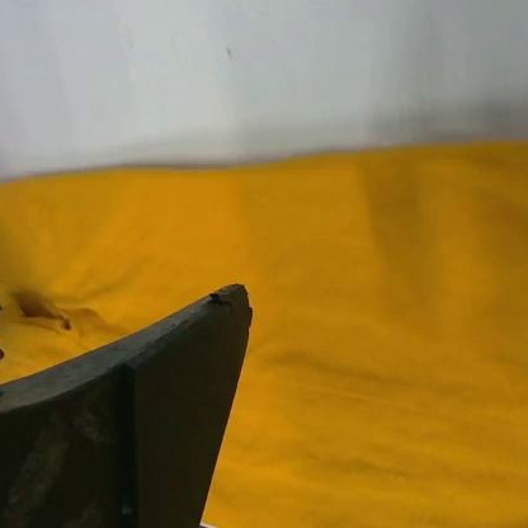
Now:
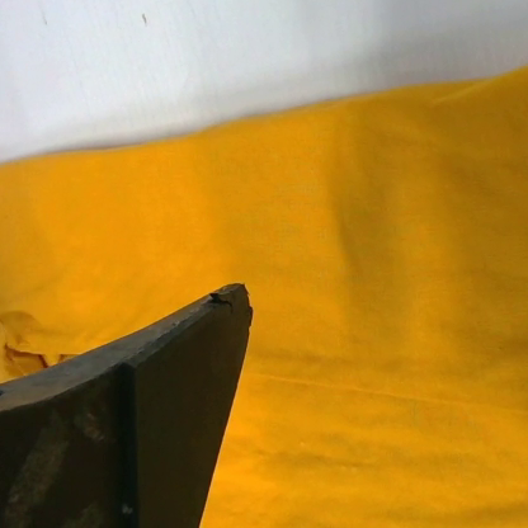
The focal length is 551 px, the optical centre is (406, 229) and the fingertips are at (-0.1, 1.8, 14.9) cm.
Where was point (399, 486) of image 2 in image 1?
[442, 496]
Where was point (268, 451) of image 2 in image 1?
[318, 455]
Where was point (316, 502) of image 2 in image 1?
[362, 505]
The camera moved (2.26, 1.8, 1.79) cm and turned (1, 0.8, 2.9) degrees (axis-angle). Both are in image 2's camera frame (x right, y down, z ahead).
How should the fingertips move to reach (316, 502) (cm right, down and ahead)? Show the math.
Match in image 1: (362, 505)
Lens distortion: small
With the camera's turn undone = (362, 505) rotated by (-1, -0.8, -2.9) degrees = (368, 520)
Parallax in x = 368 - 316 = 52 px
Pixels from centre = 368 - 406 = -38 px
Depth = (focal length * move right - pixels from centre * move ahead) / parallax = (551 * 2.26 - (-38) * 1.79) / 52 = (1245.26 - (-68.02)) / 52 = 1313.28 / 52 = 25.3 cm
Right of the camera = (x - centre x) * depth / focal length = (316 - 406) * 25.3 / 551 = -4.1 cm
Down from the camera = (y - centre y) * depth / focal length = (502 - 229) * 25.3 / 551 = 12.5 cm
Offset = (right, down, depth) - fingertips = (-4.1, 12.5, 25.3) - (-0.1, 1.8, 14.9) = (-4.0, 10.7, 10.4) cm
Is that point where the fingertips would close? no
